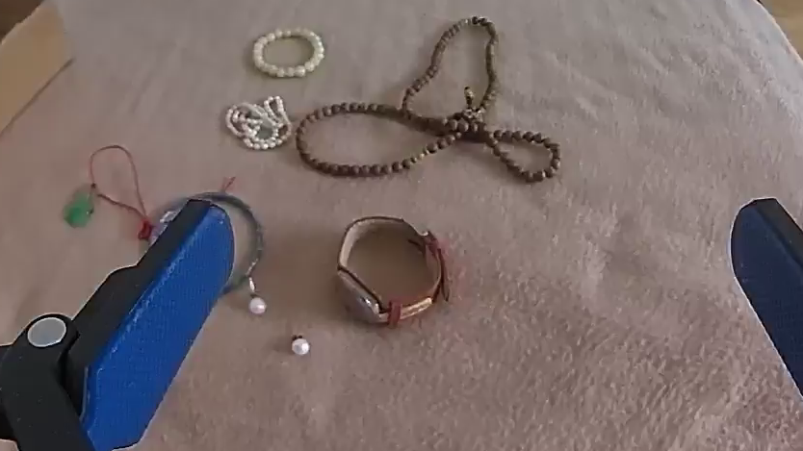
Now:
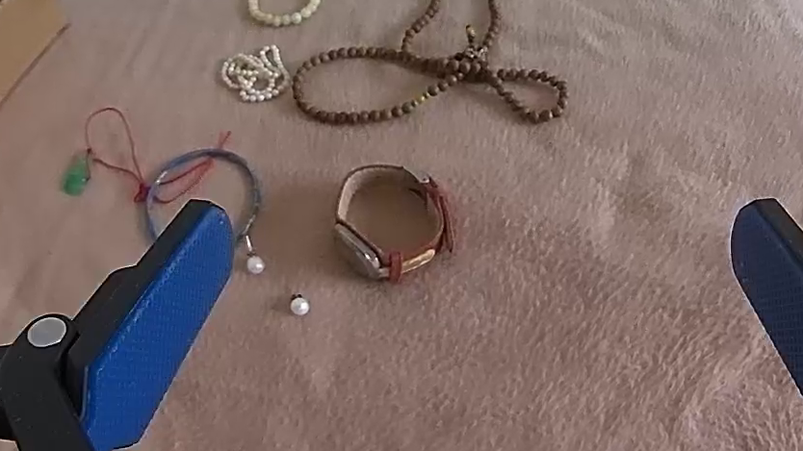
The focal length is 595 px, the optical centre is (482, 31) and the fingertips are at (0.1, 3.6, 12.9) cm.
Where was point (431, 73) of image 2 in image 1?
[431, 131]
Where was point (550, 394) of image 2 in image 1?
[539, 435]
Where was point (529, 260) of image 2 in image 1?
[521, 310]
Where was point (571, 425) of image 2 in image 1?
out of view
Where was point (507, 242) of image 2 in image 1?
[501, 294]
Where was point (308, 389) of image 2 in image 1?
[308, 424]
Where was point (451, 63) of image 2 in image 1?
[449, 123]
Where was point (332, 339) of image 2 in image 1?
[332, 378]
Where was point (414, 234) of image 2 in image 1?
[412, 283]
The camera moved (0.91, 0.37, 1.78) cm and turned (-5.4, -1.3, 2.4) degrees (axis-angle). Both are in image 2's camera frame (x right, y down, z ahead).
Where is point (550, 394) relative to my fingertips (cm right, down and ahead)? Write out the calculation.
Same point in image 1: (539, 435)
Lens distortion: too large to triangulate
Depth by eye ~ 21.6 cm
Right of the camera ~ 2.9 cm
Down from the camera ~ 15.4 cm
From the fingertips = (right, down, depth) - fingertips = (2.9, 15.4, 21.6) - (0.1, 3.6, 12.9) = (2.8, 11.8, 8.7) cm
Would closing now pinch that exact spot? no
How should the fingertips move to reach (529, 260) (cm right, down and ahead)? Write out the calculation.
Same point in image 1: (521, 310)
Lens distortion: too large to triangulate
Depth by eye ~ 26.8 cm
Right of the camera ~ 2.2 cm
Down from the camera ~ 10.9 cm
From the fingertips = (right, down, depth) - fingertips = (2.2, 10.9, 26.8) - (0.1, 3.6, 12.9) = (2.1, 7.3, 13.9) cm
Would closing now pinch that exact spot? no
